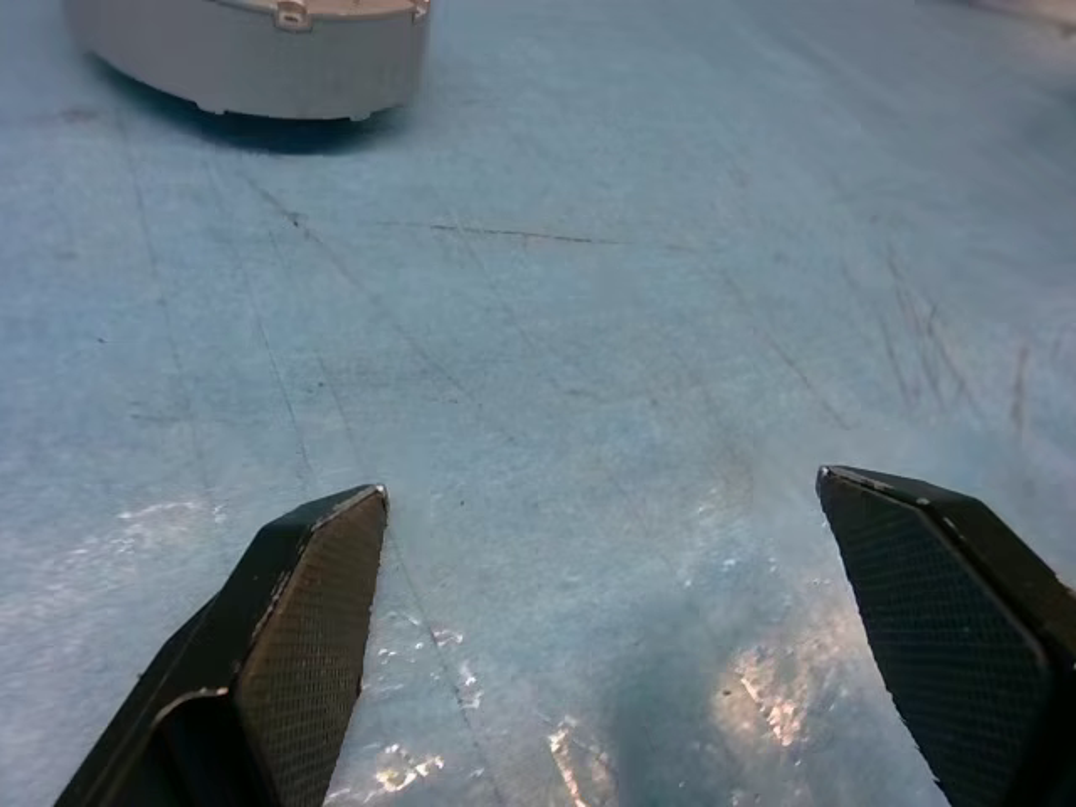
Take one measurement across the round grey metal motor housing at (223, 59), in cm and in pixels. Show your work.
True span ≈ 7.3 cm
Edge pixels: (105, 59), (422, 59)
Span in the image = 422 − 105 = 317 px
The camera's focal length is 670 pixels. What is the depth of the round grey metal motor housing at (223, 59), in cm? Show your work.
Depth = focal length × true span ÷ span in the image = 670 × 7.3 ÷ 317 = 15.4 cm
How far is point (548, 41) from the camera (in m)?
0.25
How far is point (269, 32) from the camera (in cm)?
14.4
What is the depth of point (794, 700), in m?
0.11
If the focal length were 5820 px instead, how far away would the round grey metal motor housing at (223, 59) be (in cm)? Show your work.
Depth = focal length × true span ÷ span in the image = 5820 × 7.3 ÷ 317 = 134.0 cm
